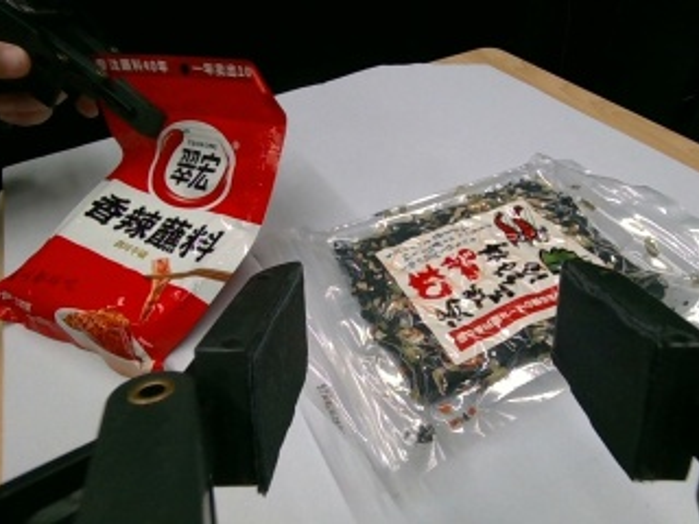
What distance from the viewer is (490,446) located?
0.740ft

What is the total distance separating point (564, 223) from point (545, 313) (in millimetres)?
87

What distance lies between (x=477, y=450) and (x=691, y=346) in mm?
181

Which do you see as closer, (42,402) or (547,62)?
(42,402)

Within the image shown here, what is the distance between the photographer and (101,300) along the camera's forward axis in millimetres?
294

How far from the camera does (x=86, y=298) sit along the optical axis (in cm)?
29.7

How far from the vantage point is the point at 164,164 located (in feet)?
1.12

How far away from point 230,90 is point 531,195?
221mm

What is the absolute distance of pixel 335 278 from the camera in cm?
30.8

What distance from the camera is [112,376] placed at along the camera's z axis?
11.15 inches

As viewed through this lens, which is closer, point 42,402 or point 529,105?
point 42,402

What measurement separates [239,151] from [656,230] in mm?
281

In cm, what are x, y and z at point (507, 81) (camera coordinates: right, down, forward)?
(17.5, -19.8, 50.8)

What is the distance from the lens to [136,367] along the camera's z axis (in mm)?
276

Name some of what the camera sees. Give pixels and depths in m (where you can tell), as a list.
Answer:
- clear packet (477, 284)
- red packet (149, 239): 0.324 m

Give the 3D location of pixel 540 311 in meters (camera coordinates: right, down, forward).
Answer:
(0.108, 0.028, 0.259)

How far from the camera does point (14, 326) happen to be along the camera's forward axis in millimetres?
319

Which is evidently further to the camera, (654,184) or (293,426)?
(654,184)
